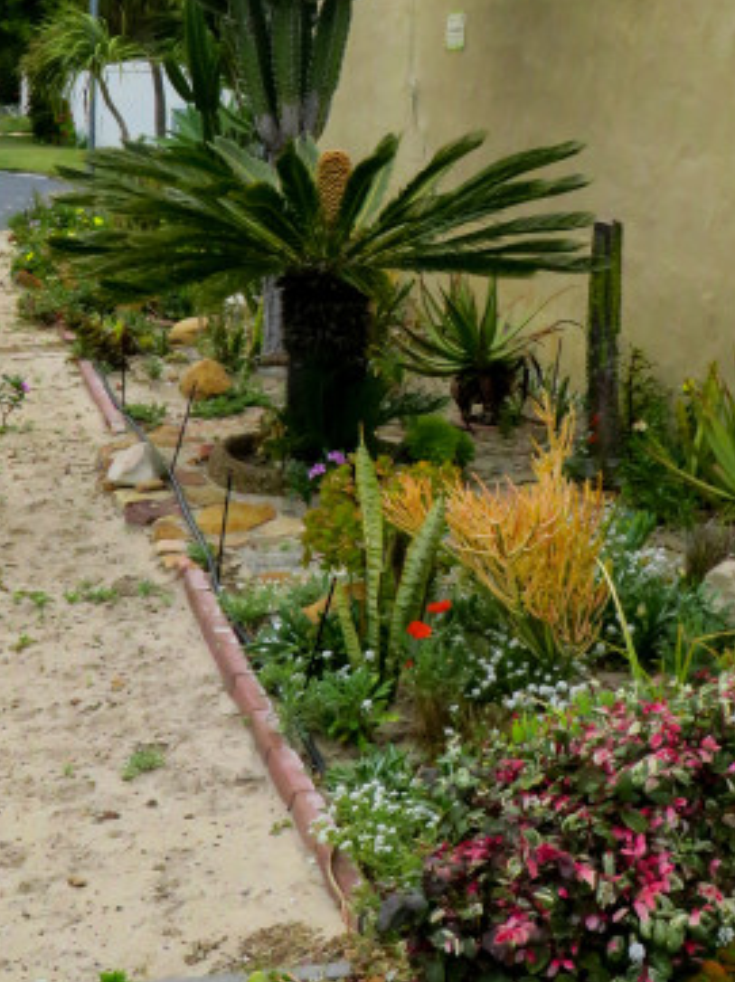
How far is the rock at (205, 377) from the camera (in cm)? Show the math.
Endpoints: (180, 380), (232, 380)
True span ≈ 29.0 cm
Span in pixels = 232 - 180 = 52 px
Focal length ≈ 1480 px
Depth = focal length · true span / span in pixels = 1480 · 29.0 / 52 = 825.4 cm
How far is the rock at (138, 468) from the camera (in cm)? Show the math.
Endpoints: (106, 469), (165, 469)
True span ≈ 26.6 cm
Span in pixels = 165 - 106 = 59 px
Depth = focal length · true span / span in pixels = 1480 · 26.6 / 59 = 667.3 cm
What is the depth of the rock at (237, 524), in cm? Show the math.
Endpoints: (198, 527), (273, 507)
True span ≈ 32.8 cm
Span in pixels = √((273 - 198)² + (527 - 507)²) = 78 px
Depth = focal length · true span / span in pixels = 1480 · 32.8 / 78 = 622.4 cm
